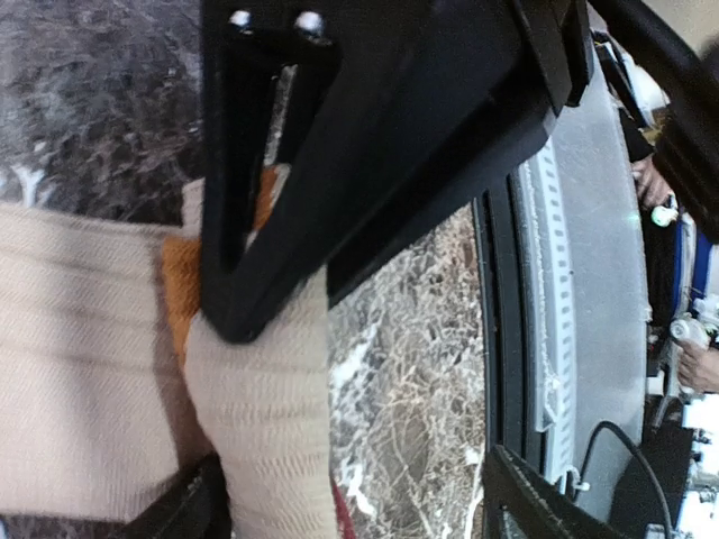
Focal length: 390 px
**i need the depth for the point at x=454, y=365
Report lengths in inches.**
Roughly 6.4 inches

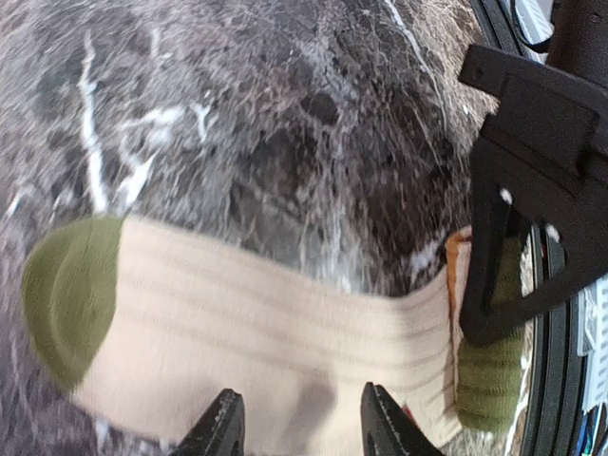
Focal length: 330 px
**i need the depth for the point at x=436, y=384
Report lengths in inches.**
Roughly 5.0 inches

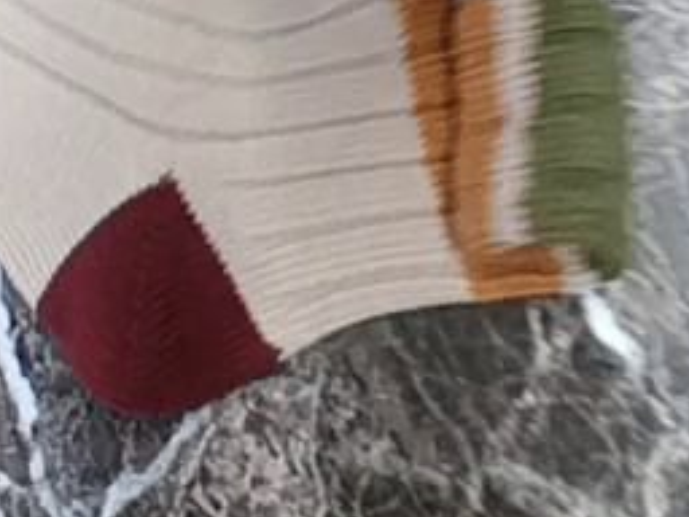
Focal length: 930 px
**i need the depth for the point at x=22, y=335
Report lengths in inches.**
Roughly 7.1 inches

